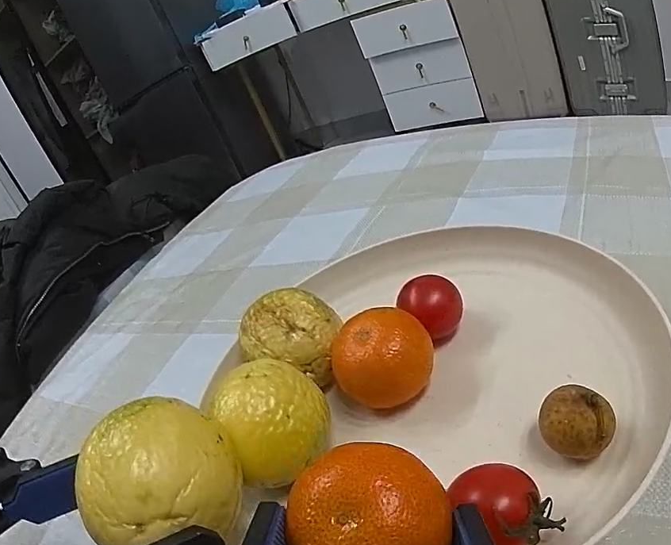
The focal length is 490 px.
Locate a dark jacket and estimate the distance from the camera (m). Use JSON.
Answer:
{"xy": [59, 272], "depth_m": 0.741}

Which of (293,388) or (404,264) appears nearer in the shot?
(293,388)

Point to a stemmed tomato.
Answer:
(494, 506)

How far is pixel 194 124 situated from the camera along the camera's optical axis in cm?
251.8

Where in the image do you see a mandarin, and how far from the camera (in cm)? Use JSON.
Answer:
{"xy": [381, 357], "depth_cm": 17.8}

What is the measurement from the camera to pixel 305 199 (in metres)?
0.475

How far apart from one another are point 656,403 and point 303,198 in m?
0.388

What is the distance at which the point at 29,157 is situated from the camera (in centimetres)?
301.2

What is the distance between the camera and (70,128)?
9.929ft

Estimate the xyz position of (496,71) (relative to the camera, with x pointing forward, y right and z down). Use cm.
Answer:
(176.3, 60.8, -83.6)

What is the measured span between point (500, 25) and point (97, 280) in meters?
1.622

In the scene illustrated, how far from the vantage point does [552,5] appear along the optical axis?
4.846ft

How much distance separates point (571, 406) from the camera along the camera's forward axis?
0.443ft

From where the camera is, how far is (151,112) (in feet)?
8.505

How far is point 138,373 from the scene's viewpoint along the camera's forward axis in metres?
0.321

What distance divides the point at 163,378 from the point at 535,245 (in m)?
0.236

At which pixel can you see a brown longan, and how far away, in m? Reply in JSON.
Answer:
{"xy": [576, 420], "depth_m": 0.132}

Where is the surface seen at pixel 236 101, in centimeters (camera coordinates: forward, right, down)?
(256.4, -54.2, -97.4)

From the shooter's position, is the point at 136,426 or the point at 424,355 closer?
the point at 136,426

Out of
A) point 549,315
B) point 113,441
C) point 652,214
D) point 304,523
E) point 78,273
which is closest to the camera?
point 304,523

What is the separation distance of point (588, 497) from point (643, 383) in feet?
0.163
